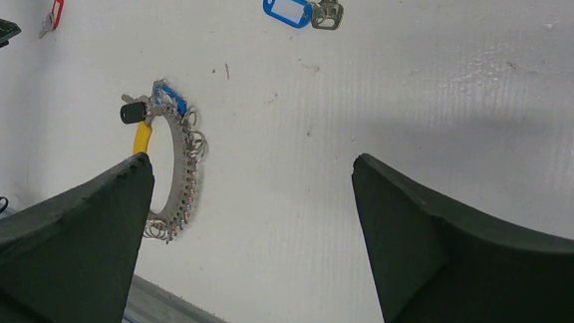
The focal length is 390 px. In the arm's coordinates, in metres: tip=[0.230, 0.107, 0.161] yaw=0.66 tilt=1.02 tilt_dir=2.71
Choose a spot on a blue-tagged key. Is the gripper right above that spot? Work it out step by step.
Blue-tagged key: pixel (293, 11)
Spot straight below the gripper: (382, 135)
Error right in the image ≈ -0.072 m
Error up in the image ≈ 0.094 m
Image right, in the arm's axes = (cos(yaw), sin(yaw)) = (cos(0.66), sin(0.66)) = (0.790, 0.613)
Image up, in the arm's axes = (-sin(yaw), cos(yaw)) = (-0.613, 0.790)
Move = error right · image right + error up · image up = -0.072 · (0.790, 0.613) + 0.094 · (-0.613, 0.790) = (-0.115, 0.030) m
Target = tip + move = (0.230, 0.107) + (-0.115, 0.030) = (0.115, 0.137) m
Length of the move = √((-0.115)² + 0.030²) = 0.119 m
Lined up (within 0.02 m)? 0.119 ≥ 0.02, so no
